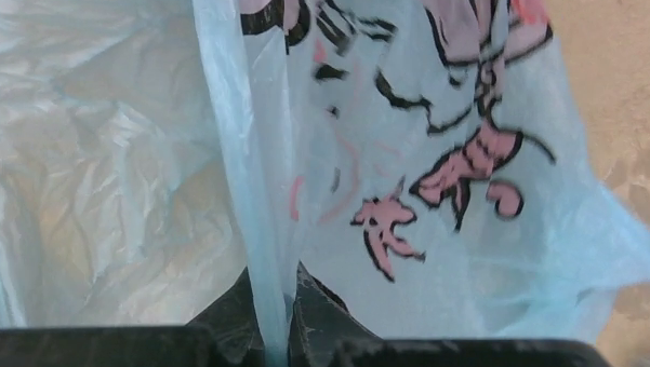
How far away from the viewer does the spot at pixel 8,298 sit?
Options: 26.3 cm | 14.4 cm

26.3 cm

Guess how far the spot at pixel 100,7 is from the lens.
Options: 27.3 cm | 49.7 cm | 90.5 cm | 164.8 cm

27.3 cm

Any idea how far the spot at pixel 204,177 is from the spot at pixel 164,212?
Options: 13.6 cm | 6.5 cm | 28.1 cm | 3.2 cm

3.2 cm

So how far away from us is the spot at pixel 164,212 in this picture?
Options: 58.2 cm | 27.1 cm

27.1 cm

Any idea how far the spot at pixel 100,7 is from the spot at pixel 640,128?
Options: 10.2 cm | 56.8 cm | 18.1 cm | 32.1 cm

32.1 cm

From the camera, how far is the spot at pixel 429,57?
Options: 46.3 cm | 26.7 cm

26.7 cm

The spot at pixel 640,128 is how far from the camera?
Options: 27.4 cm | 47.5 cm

27.4 cm

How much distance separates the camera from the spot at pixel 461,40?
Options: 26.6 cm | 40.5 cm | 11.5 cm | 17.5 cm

26.6 cm

